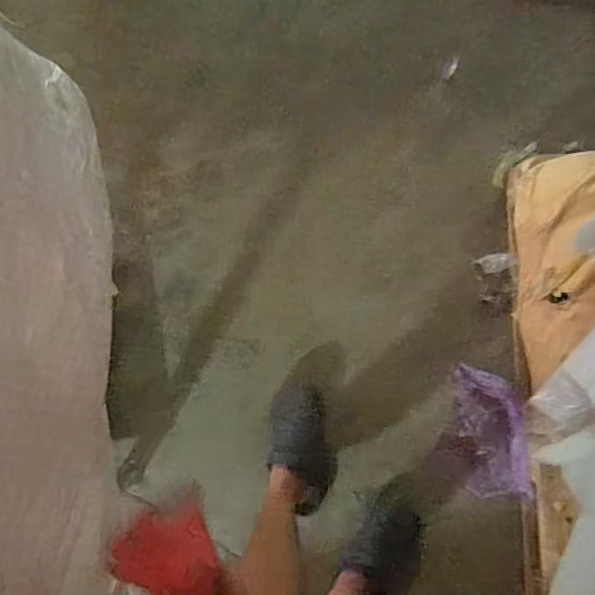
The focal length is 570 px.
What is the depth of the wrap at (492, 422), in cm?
118.5
